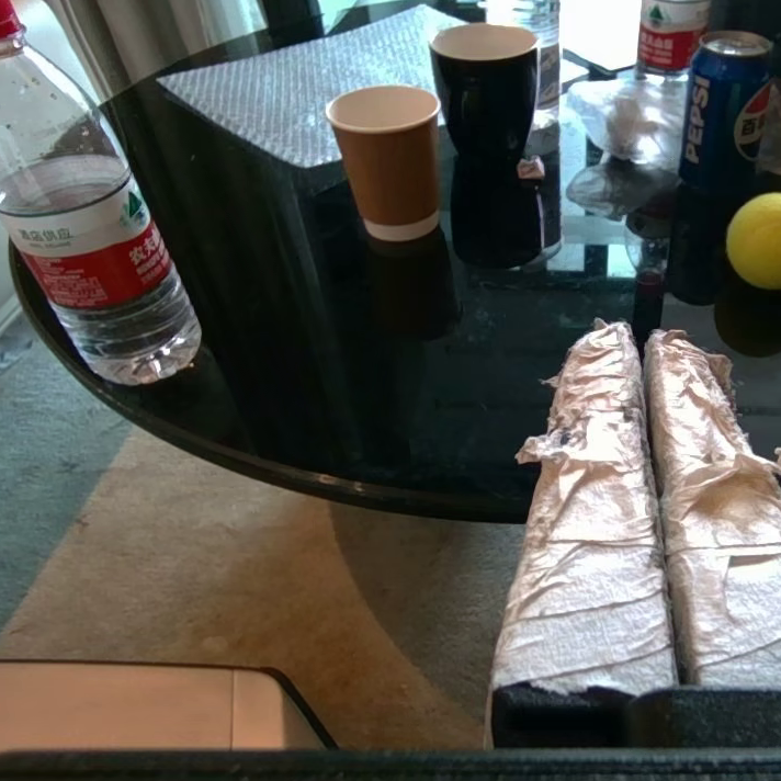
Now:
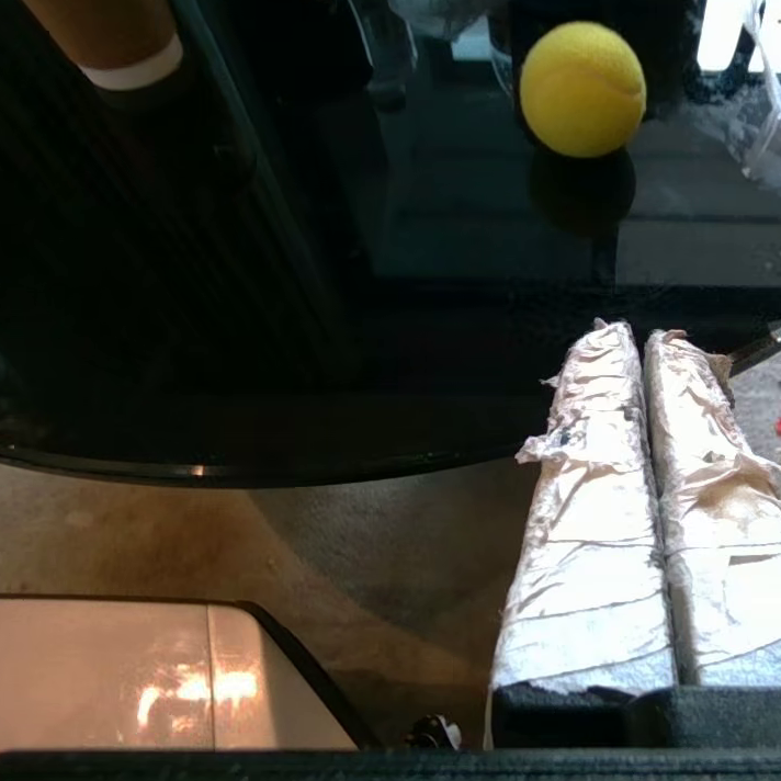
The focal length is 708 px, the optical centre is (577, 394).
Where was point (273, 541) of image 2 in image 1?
[404, 666]
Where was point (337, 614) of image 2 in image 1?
[470, 740]
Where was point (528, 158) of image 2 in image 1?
[727, 291]
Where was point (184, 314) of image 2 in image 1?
[486, 392]
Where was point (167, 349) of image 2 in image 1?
[479, 416]
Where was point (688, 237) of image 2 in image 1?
out of view
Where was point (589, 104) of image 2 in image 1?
out of view
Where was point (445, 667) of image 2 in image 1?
out of view
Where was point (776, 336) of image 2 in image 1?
out of view
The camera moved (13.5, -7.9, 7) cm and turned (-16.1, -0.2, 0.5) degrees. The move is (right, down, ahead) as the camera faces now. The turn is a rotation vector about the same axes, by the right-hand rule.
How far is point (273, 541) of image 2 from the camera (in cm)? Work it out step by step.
Same point in image 1: (404, 666)
Lens distortion: small
Without the rotation = (404, 666) rotated by (16.1, 0.2, -0.5) degrees = (419, 456)
Disparity in x = 419 − 273 = 146 px
Pixels from centre = 419 − 577 = -158 px
Depth = (focal length × move right − pixels from centre × move ahead) / disparity = (708 × 13.5 − (-158) × 7) / 146 = (9558 − (-1106)) / 146 = 10664 / 146 = 73.0 cm
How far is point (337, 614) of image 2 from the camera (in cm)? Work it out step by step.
Same point in image 1: (470, 740)
Lens distortion: small
Without the rotation = (470, 740) rotated by (16.1, 0.2, -0.5) degrees = (484, 519)
Disparity in x = 484 − 337 = 147 px
Pixels from centre = 484 − 577 = -93 px
Depth = (focal length × move right − pixels from centre × move ahead) / disparity = (708 × 13.5 − (-93) × 7) / 147 = (9558 − (-651)) / 147 = 10209 / 147 = 69.4 cm
